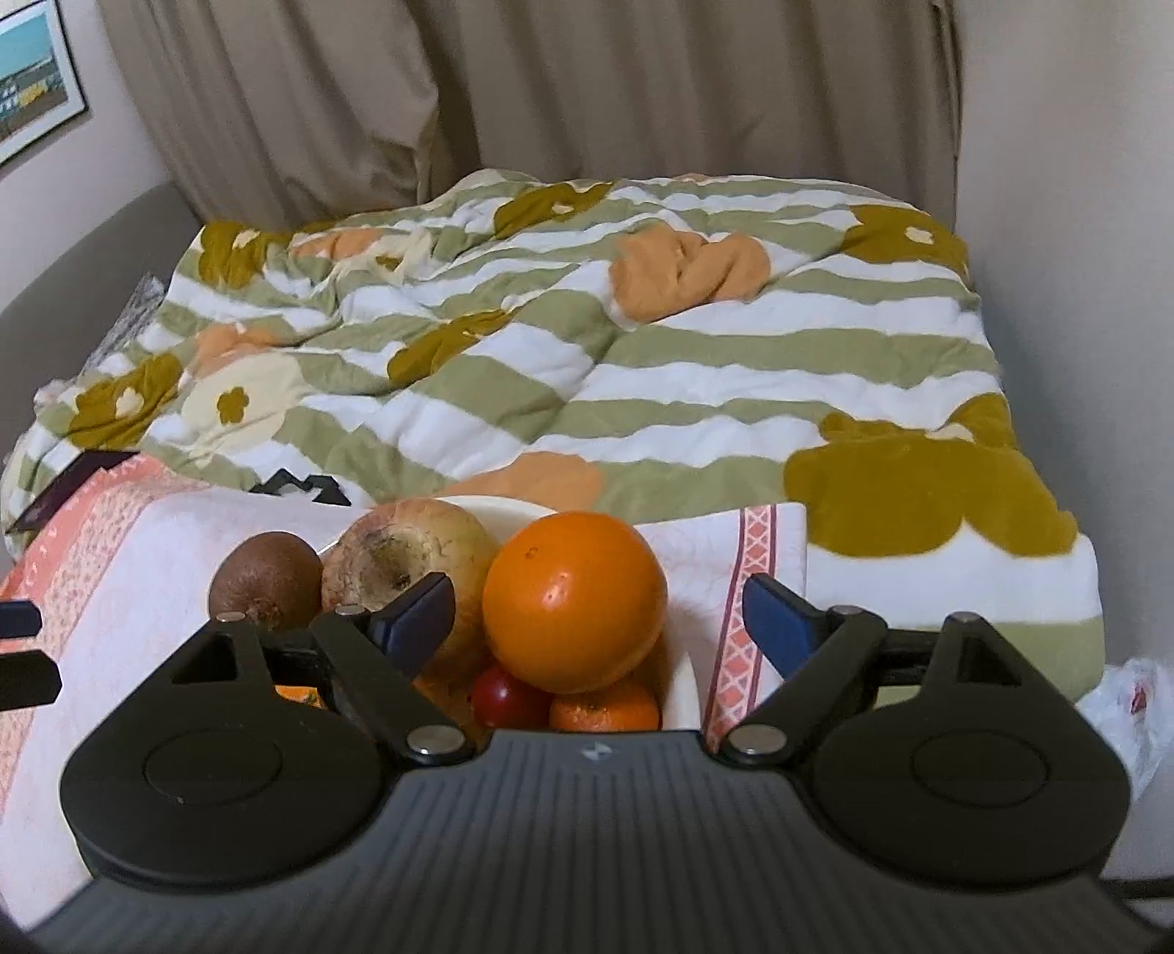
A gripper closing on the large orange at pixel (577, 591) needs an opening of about 55 millimetres.
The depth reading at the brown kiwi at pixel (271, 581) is 169 millimetres.
